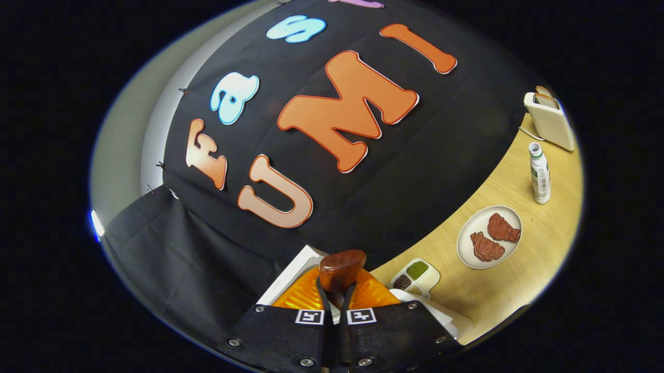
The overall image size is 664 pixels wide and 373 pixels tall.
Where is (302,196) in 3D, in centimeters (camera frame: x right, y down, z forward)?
(-12.0, 2.4, 60.7)

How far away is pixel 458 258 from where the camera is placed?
353 millimetres

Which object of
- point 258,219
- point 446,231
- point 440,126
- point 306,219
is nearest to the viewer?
point 440,126

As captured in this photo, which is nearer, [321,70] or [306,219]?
[321,70]

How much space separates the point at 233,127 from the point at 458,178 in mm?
887

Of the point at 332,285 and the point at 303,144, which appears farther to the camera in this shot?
the point at 303,144

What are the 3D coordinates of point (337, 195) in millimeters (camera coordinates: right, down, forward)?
(13, 21, 588)

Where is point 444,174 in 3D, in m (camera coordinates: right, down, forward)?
(0.400, -0.064, 0.500)

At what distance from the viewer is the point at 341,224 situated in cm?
65.3

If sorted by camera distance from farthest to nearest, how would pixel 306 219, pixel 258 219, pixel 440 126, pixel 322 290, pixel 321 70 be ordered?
pixel 258 219 → pixel 306 219 → pixel 440 126 → pixel 321 70 → pixel 322 290

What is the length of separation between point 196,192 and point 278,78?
0.800 metres

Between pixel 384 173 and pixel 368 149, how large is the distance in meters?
0.107

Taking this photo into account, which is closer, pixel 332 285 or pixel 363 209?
pixel 332 285

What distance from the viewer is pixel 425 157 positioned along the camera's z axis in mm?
483

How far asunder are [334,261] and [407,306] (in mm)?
59

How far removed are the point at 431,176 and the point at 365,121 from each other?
0.314 meters

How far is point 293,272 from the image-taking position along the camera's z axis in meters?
0.247

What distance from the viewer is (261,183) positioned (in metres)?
0.608

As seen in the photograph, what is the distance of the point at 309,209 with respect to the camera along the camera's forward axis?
633mm

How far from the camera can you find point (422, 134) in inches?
17.73

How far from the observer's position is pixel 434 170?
500 millimetres

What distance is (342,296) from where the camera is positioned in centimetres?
9.6

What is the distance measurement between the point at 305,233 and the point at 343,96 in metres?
0.626
